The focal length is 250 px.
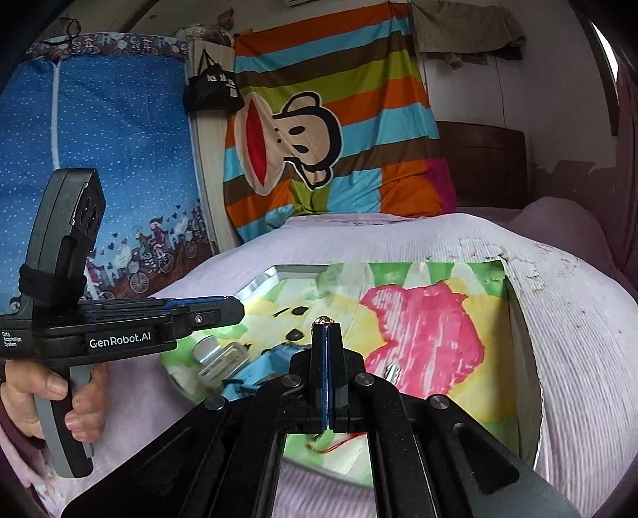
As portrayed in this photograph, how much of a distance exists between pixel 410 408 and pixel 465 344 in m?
0.176

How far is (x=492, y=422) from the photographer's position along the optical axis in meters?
0.124

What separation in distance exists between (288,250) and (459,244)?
306mm

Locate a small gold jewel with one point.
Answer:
[323, 320]

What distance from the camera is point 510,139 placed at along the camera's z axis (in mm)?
1003

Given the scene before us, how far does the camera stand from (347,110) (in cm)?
124.0

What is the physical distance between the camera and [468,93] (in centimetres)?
101.2

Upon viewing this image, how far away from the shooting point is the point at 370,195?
1153 millimetres

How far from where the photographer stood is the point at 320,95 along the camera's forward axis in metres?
1.251

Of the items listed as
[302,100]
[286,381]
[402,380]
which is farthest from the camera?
[302,100]

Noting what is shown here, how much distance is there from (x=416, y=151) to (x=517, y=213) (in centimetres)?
70.8

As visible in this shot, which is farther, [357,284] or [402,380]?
[357,284]

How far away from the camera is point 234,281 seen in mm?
390

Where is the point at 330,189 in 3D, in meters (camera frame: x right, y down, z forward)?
(0.052, -0.422, 1.248)

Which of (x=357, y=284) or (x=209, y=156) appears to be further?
(x=209, y=156)

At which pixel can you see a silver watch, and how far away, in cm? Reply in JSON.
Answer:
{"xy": [217, 359], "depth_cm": 22.1}

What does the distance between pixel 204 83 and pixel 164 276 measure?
3.252 feet

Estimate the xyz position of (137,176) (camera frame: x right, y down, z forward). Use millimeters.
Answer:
(-771, -391, 767)

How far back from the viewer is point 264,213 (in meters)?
1.302

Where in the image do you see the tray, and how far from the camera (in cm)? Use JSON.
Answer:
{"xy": [519, 320], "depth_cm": 17.5}
